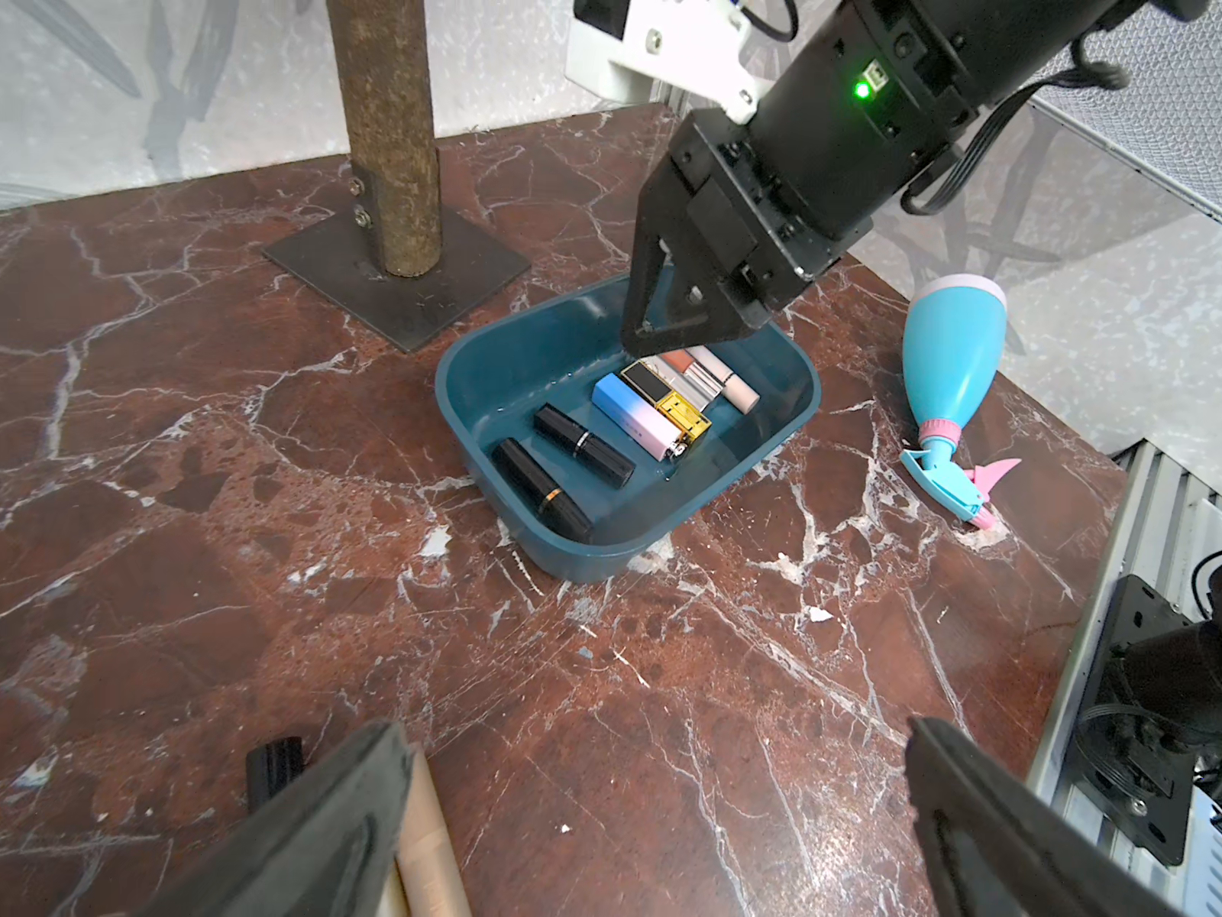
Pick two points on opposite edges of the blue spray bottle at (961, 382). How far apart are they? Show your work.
True size ≈ 21.1 cm
Edges: (961, 274), (961, 520)
Size in pixels = 520 - 274 = 246 px
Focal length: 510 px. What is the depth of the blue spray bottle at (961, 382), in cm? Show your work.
Depth = focal length * true size / size in pixels = 510 * 21.1 / 246 = 43.7 cm
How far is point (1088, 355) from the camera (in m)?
0.57
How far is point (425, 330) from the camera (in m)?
0.39
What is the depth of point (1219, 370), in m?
0.50
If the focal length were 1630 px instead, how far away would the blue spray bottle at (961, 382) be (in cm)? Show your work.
Depth = focal length * true size / size in pixels = 1630 * 21.1 / 246 = 139.8 cm
